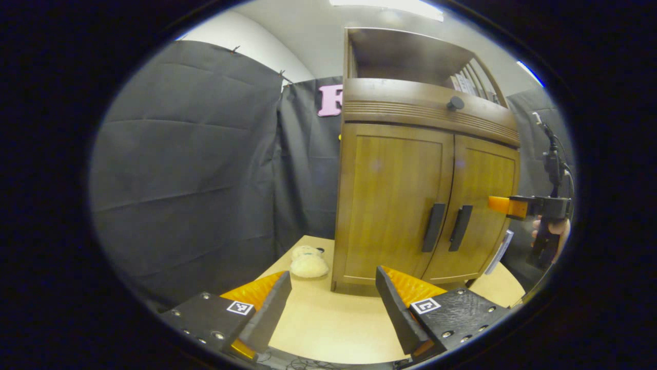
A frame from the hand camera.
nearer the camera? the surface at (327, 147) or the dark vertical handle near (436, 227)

The dark vertical handle near (436, 227).

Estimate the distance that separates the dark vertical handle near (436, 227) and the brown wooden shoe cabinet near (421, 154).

About 18 centimeters.

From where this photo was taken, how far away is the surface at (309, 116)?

About 94 centimeters.

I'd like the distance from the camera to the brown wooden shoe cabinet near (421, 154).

About 29 centimeters.

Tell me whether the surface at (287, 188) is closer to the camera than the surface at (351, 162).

Nope.

